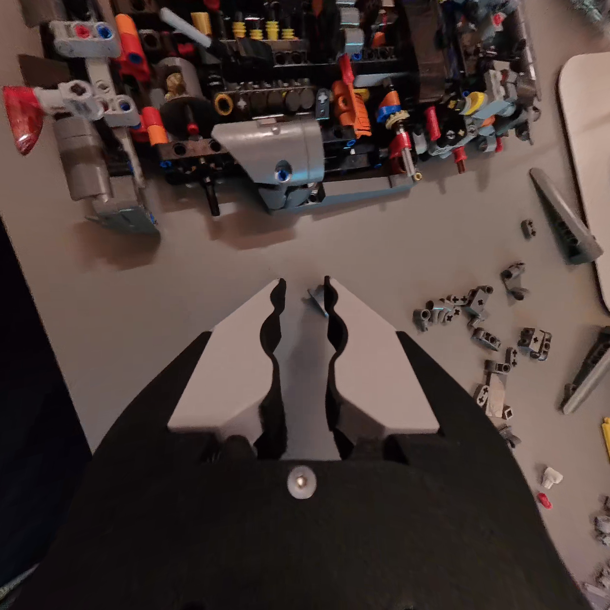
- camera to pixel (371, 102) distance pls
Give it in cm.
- 16.0 centimeters.
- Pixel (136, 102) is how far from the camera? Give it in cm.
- 13.4 centimeters.
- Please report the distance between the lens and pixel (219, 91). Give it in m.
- 0.127 meters.
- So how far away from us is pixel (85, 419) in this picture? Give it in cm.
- 13.2 centimeters.
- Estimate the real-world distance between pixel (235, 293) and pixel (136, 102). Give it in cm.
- 11.1 centimeters.
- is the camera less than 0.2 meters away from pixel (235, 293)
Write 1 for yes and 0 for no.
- 1
